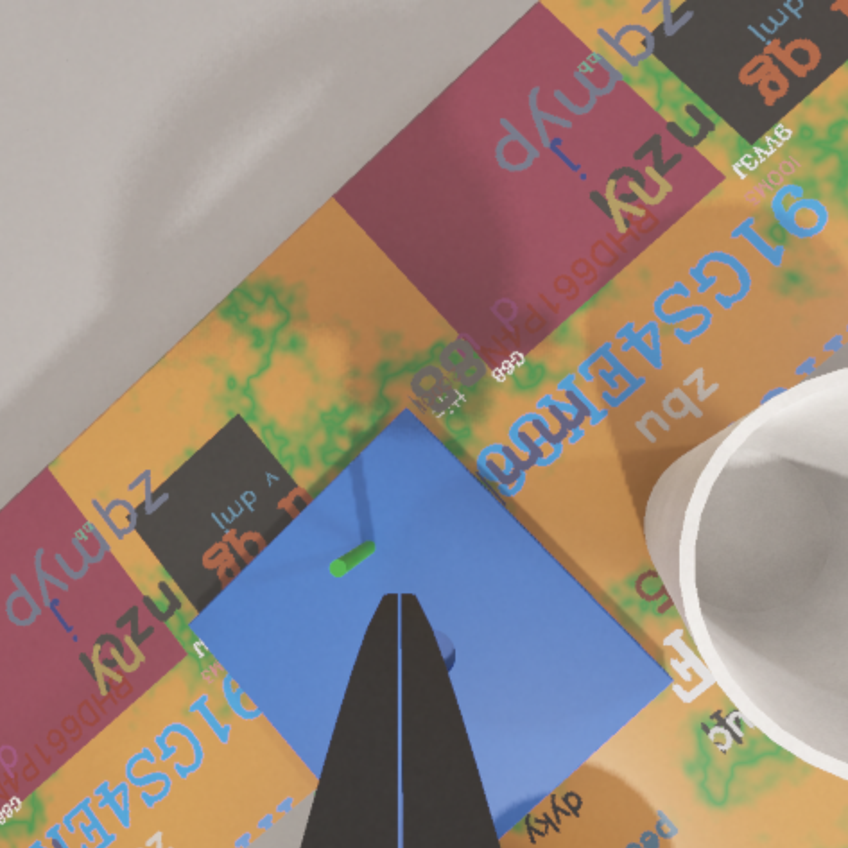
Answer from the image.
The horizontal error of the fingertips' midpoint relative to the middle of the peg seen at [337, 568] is 23 millimetres.
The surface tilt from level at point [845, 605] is 81 degrees.
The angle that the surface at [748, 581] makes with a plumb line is 90 degrees.
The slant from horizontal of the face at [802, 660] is 81 degrees.
